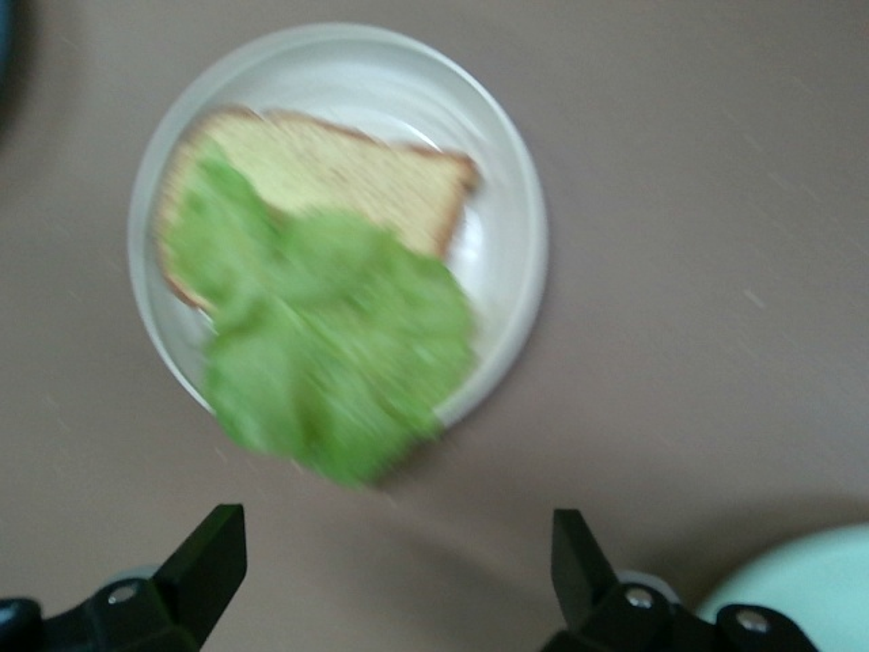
1. What forward advance puts the fingertips level with the plate seen at (367,78)?
Around 11.3 centimeters to go.
2. Is the plate seen at (367,78) positioned to the left or right of the gripper in this frame?
Left.
3. For the plate seen at (367,78), give the up-or-down offset from the gripper's boresight in the wrist image.
Should be 17.1 centimeters up.
